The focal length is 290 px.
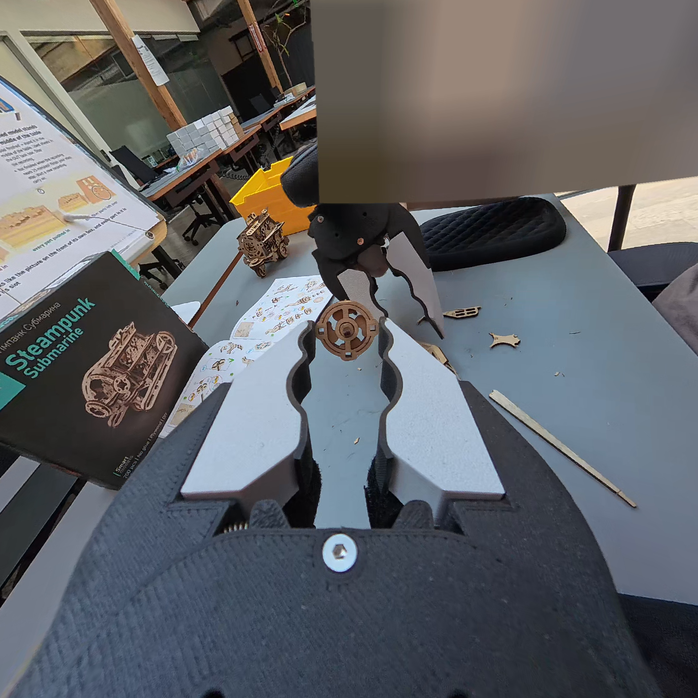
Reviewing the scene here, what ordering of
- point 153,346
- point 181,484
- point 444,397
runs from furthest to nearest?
point 153,346, point 444,397, point 181,484

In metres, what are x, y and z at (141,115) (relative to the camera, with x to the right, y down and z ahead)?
(-3.410, -3.834, 4.815)

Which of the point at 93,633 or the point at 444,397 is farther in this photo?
the point at 444,397

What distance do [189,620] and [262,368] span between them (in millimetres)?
67

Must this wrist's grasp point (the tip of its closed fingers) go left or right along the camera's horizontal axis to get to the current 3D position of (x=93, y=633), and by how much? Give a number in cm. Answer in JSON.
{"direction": "left", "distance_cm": 3.9}

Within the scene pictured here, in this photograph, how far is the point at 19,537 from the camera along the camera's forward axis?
1.013 feet

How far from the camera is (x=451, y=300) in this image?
0.342 m

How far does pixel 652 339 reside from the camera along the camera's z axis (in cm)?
23.6

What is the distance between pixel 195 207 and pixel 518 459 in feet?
16.485

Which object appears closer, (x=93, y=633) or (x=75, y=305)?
(x=93, y=633)

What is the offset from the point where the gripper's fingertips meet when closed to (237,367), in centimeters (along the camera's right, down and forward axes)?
(-13.5, 3.7, 20.6)

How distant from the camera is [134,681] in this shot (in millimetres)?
38

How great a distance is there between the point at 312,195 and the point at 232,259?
54.1 cm

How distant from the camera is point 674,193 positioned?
1398 mm

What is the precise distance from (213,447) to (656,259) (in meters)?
0.624

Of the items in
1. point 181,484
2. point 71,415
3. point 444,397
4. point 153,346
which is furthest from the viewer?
point 153,346

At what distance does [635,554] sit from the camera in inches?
6.28

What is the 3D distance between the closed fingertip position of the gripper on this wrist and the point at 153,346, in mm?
303

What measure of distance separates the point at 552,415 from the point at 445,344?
111 millimetres

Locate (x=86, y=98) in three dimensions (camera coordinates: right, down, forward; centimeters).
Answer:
(-370.3, -353.3, 413.4)

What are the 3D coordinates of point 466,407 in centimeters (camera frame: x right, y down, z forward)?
(3.4, 1.7, 8.4)

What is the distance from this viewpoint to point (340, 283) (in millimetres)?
276

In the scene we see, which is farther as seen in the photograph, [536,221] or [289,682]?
[536,221]

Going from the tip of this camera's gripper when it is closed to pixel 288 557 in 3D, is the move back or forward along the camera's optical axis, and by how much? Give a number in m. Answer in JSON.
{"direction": "back", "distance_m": 0.103}

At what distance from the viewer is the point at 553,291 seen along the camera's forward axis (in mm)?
301

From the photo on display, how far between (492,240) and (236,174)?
4.848m

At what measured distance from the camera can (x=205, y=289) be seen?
0.594m
